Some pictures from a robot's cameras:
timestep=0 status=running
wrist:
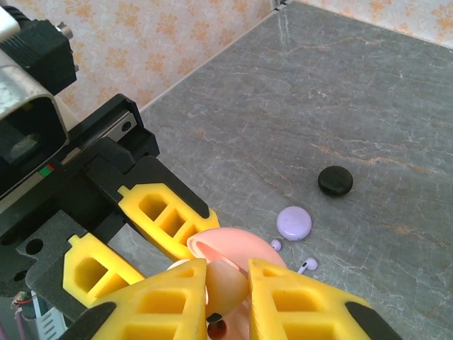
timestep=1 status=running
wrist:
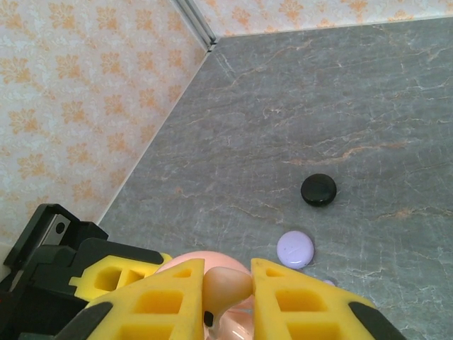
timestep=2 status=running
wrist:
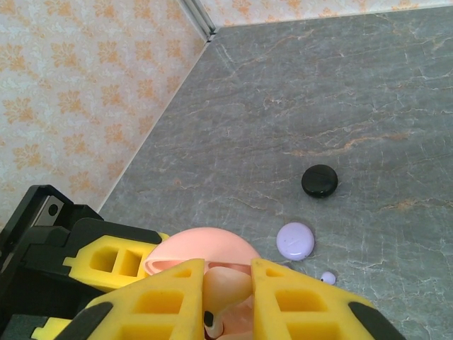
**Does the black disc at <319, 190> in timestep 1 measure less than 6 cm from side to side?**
yep

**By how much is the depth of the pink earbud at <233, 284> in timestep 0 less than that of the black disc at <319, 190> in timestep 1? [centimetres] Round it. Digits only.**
29

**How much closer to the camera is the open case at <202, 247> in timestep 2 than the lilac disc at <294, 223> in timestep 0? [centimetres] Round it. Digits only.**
29

